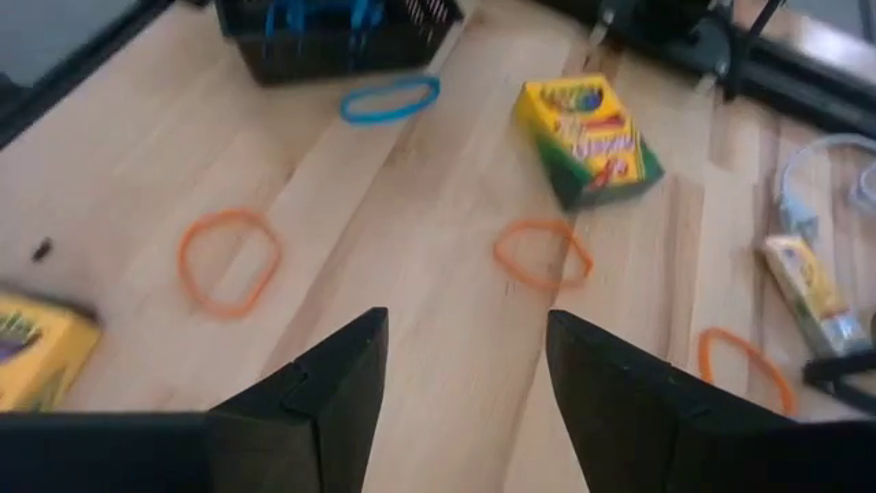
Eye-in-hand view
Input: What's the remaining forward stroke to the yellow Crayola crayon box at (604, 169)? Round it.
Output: Approximately 20cm.
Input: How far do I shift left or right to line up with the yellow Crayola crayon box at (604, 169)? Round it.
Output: From here, 10cm to the right.
